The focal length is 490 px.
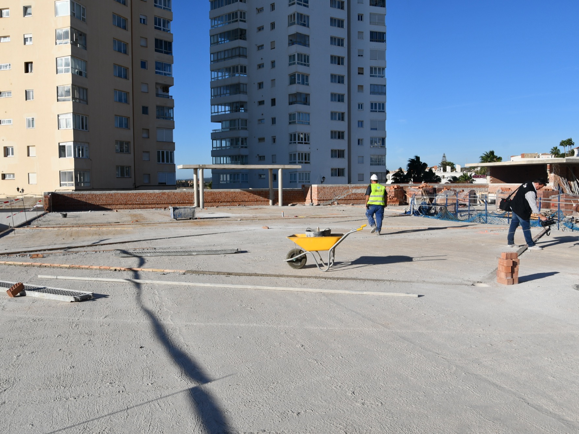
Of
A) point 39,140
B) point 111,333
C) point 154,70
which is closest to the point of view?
point 111,333

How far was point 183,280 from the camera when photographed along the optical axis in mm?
8611

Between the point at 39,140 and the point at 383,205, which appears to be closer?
the point at 383,205

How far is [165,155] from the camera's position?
52493mm

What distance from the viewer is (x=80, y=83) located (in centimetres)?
4199

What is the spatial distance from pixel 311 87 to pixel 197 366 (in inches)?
2407

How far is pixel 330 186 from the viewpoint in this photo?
36.2 metres

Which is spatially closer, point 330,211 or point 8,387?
point 8,387

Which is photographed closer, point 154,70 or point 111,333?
point 111,333

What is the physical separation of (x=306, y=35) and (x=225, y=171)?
21438 millimetres

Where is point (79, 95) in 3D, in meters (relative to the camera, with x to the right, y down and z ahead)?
(-17.89, -10.39, 42.31)

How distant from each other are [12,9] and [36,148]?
39.2 ft

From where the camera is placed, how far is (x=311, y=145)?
2485 inches

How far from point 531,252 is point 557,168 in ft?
64.7

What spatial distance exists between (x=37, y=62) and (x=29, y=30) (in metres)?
2.71

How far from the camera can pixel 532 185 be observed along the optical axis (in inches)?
449

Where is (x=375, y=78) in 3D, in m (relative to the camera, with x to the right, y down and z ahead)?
(12.00, -19.32, 68.06)

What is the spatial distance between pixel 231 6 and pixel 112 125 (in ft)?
105

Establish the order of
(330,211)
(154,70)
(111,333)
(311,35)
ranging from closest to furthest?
(111,333)
(330,211)
(154,70)
(311,35)

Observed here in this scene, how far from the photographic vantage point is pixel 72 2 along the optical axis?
41.4 m

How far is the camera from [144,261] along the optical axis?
10743 mm

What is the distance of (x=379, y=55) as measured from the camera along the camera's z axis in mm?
68105

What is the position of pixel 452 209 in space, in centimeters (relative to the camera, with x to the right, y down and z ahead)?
(860, -38, 2561)
